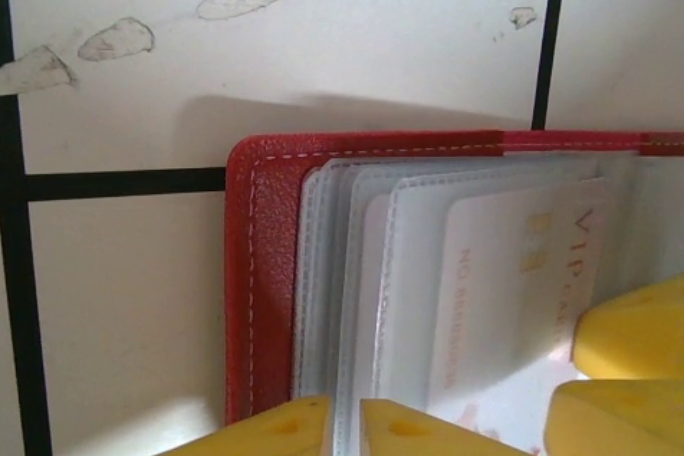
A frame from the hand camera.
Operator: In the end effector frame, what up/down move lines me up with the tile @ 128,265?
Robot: 25 millimeters up
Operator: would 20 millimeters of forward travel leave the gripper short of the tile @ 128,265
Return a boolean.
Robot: false
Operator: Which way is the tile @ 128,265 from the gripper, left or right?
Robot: left
